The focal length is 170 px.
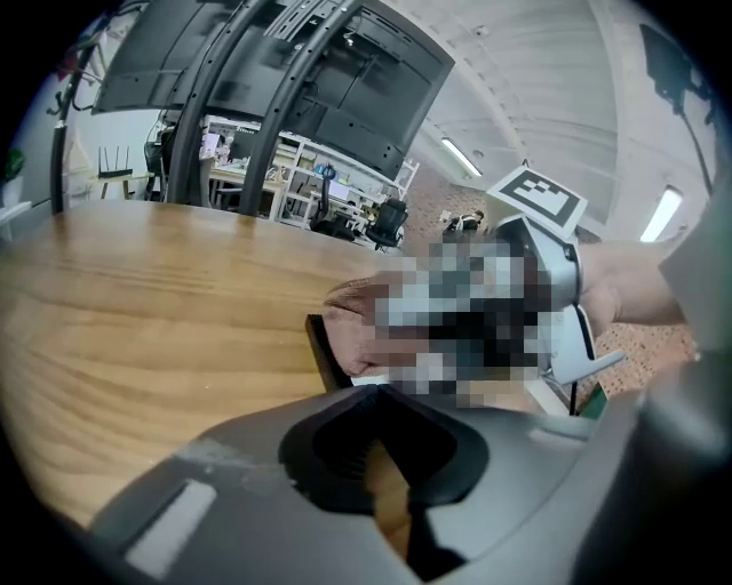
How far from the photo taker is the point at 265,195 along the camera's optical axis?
219.1 cm

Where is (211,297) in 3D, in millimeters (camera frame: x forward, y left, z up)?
(132, 153, 1)

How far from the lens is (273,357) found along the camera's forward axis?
0.395 feet

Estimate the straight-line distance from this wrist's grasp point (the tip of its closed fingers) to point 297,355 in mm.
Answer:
70

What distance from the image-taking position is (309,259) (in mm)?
282

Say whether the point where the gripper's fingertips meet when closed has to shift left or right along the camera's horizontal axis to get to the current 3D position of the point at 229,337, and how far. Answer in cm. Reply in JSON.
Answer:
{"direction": "left", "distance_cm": 12.0}

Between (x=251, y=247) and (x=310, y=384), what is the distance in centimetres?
23.7

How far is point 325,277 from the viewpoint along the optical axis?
0.256 meters

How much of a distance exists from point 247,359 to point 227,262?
5.92 inches

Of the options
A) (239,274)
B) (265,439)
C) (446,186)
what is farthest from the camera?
(446,186)

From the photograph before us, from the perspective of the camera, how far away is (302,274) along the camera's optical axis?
0.770 ft

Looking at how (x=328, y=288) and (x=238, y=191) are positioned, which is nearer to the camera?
(x=328, y=288)

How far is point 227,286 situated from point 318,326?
113 millimetres

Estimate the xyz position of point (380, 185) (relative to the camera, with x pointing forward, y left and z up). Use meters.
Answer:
(3.059, -0.199, 2.229)

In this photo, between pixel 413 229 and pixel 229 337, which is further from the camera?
pixel 413 229

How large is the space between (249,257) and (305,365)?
7.23 inches

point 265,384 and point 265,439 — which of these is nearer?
point 265,439

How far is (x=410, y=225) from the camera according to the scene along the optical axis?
4089 mm

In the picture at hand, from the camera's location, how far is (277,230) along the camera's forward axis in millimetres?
339

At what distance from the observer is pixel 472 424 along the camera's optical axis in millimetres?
47

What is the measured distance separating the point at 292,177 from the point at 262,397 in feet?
9.826

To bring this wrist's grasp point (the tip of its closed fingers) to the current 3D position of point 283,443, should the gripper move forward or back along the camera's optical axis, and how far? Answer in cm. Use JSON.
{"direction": "back", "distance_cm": 6.9}

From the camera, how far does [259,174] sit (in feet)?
1.073

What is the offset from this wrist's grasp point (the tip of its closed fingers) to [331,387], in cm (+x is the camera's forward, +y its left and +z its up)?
(0.5, 3.6, -1.1)

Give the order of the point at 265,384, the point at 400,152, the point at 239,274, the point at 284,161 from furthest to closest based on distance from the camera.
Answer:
the point at 284,161 > the point at 400,152 > the point at 239,274 > the point at 265,384

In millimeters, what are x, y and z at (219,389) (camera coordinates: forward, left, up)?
(82, 96, -58)

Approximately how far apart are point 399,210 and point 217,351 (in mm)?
3008
